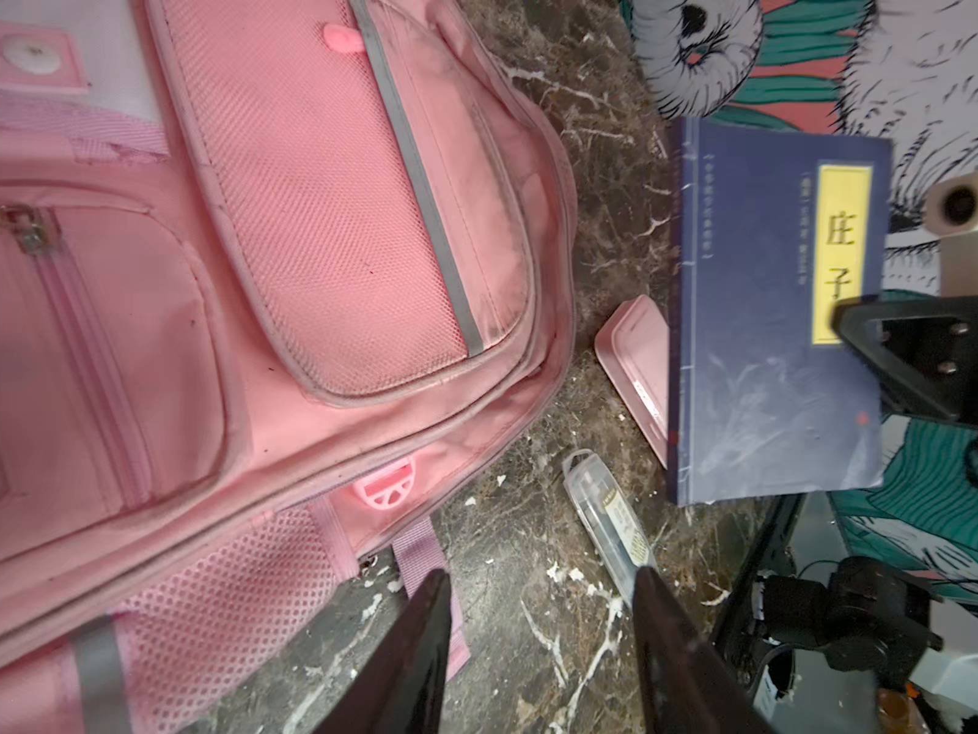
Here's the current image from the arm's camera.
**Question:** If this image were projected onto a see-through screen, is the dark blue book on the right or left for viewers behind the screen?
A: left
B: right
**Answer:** A: left

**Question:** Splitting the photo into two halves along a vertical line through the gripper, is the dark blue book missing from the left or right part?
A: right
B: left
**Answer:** B: left

